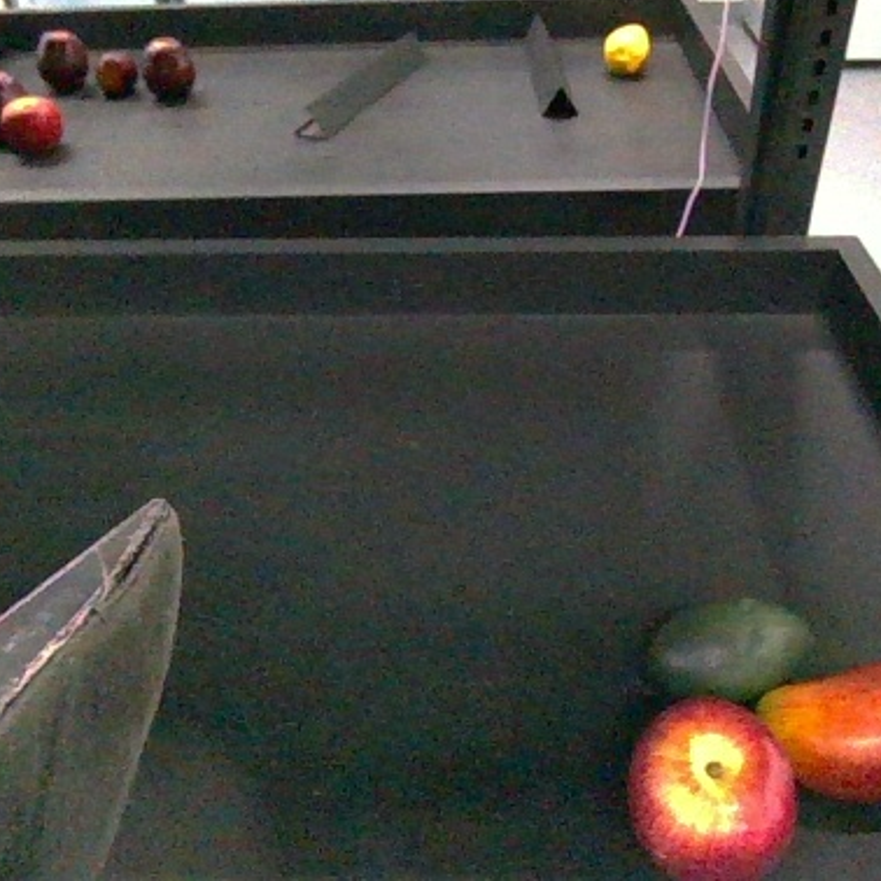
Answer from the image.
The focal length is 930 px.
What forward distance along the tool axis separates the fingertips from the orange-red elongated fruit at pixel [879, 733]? 222 millimetres
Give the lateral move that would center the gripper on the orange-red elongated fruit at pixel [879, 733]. 188 millimetres right
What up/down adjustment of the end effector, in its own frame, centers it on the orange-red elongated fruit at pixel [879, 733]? 333 millimetres down
